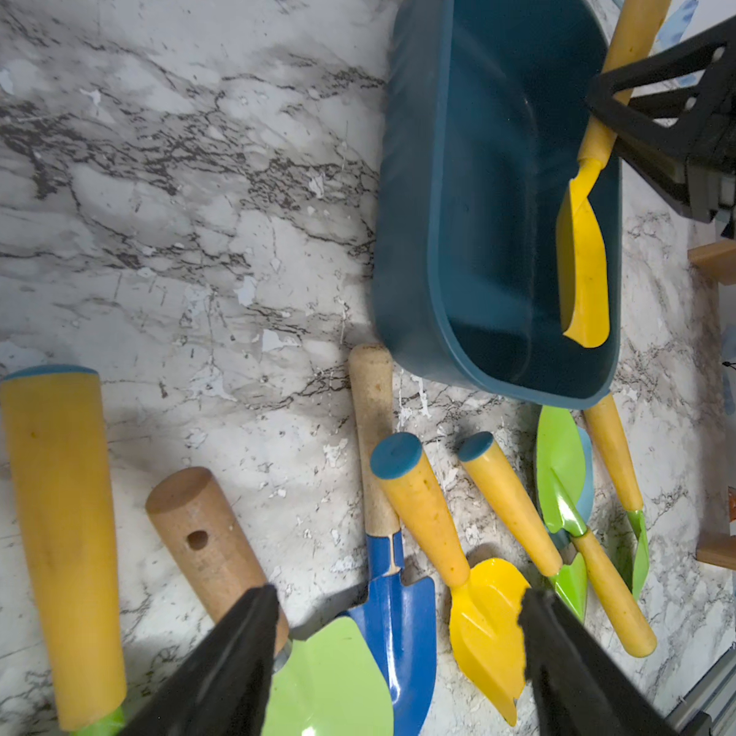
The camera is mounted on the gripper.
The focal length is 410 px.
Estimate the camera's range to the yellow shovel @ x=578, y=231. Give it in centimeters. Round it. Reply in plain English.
Relative to the camera, the yellow shovel @ x=578, y=231 sits at a depth of 23 centimeters.

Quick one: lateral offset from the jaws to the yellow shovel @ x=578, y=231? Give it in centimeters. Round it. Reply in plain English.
In the left-right direction, the yellow shovel @ x=578, y=231 is displaced from the claw by 10 centimeters right.

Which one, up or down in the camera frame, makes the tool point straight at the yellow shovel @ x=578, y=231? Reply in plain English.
For pointing at the yellow shovel @ x=578, y=231, the required shift in the wrist image is up.

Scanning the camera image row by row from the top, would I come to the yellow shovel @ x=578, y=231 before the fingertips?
Yes.

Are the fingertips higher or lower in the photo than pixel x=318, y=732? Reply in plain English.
The fingertips are higher in the photo.

